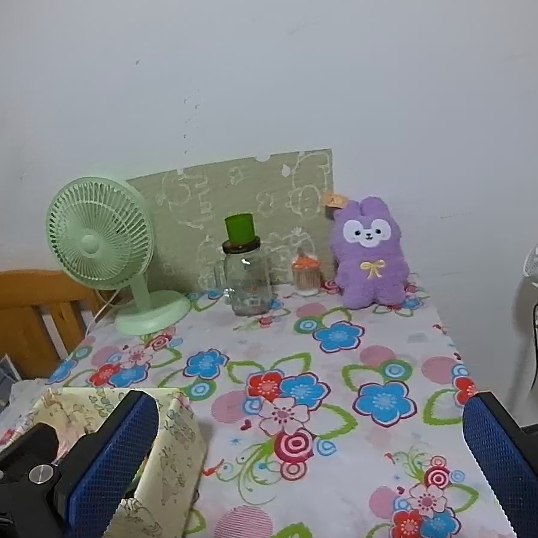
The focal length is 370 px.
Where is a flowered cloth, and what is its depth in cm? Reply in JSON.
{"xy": [347, 526], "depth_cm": 29.2}
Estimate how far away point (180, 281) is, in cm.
82.5
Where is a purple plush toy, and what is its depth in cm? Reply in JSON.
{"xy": [373, 269], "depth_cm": 65.4}
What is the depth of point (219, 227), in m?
0.771
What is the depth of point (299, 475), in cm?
35.7
